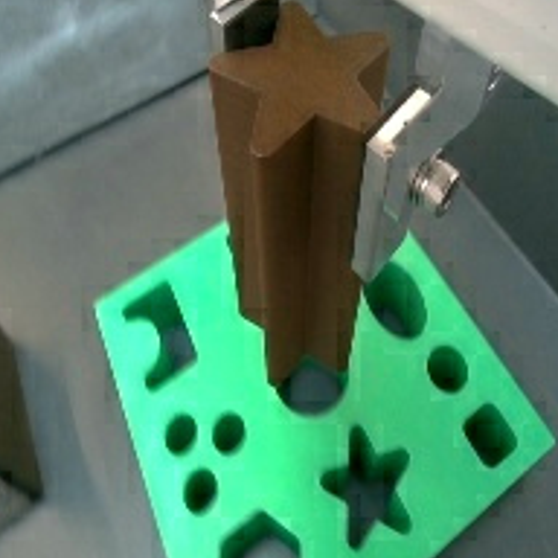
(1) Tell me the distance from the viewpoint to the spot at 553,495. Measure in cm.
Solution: 30.8 centimetres
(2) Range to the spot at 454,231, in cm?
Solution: 40.6 centimetres
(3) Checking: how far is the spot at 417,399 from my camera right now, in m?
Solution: 0.293 metres
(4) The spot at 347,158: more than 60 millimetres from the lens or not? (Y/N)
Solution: Y
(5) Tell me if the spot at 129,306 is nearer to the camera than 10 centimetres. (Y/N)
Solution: N
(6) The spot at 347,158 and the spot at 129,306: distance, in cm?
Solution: 26.2 centimetres
